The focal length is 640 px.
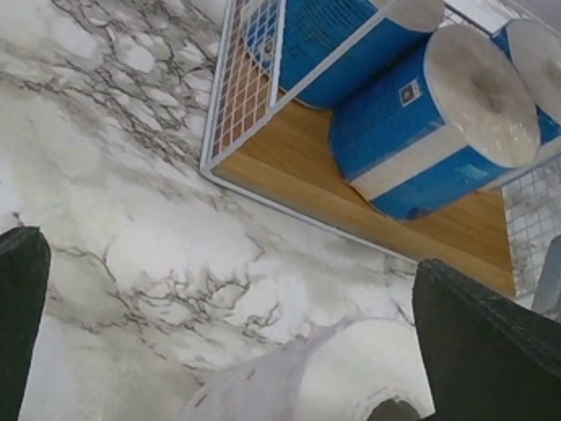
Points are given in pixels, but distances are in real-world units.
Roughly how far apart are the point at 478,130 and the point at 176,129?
0.196m

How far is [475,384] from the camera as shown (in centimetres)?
11.0

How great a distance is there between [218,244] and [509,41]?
0.278 metres

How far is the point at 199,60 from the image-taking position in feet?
1.504

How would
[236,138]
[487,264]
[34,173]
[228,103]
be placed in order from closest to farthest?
[34,173] < [236,138] < [228,103] < [487,264]

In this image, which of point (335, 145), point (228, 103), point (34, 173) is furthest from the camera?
point (335, 145)

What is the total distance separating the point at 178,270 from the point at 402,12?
0.218 meters

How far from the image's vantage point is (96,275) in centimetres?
35.0

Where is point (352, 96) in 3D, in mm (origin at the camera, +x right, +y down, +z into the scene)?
(53, -85, 477)

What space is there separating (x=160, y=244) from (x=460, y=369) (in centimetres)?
28.2

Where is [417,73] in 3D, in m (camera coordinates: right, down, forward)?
(0.088, -0.089, 0.416)

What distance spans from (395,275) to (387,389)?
0.212m

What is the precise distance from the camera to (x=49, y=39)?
0.390m

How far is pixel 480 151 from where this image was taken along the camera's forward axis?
40.8 cm

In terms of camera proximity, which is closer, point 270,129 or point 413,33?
point 413,33

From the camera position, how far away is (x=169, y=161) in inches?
16.03

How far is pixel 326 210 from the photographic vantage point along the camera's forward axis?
45.7 cm

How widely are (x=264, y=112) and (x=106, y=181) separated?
0.103 metres

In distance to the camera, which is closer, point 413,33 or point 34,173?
point 34,173

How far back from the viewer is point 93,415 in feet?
1.050

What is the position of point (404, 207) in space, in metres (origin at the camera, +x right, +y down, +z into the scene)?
(0.090, -0.003, 0.472)

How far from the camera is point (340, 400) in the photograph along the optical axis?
10.50 inches

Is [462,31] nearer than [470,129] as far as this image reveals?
No
